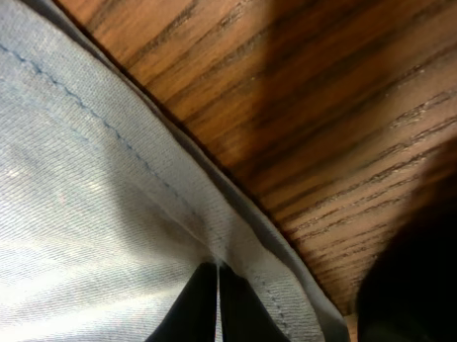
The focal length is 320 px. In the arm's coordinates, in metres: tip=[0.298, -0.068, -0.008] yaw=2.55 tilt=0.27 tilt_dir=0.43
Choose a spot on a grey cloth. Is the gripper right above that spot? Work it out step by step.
Grey cloth: at (69, 214)
Where the gripper would land: (217, 280)
Error right in the picture ≈ -0.041 m
Error up in the picture ≈ 0.021 m
Picture right, in the arm's axes = (cos(yaw), sin(yaw)) = (cos(2.55), sin(2.55)) = (-0.830, 0.558)
Picture up, in the arm's axes = (-sin(yaw), cos(yaw)) = (-0.558, -0.830)
Move = error right × picture right + error up × picture up = -0.041 × (-0.830, 0.558) + 0.021 × (-0.558, -0.830) = (0.022, -0.040) m
Goal = tip + move = (0.298, -0.068) + (0.022, -0.040) = (0.320, -0.108) m
Distance to move = √(0.022² + (-0.040)²) = 0.046 m
Lined up (within 0.02 m)? 0.046 ≥ 0.02, so no
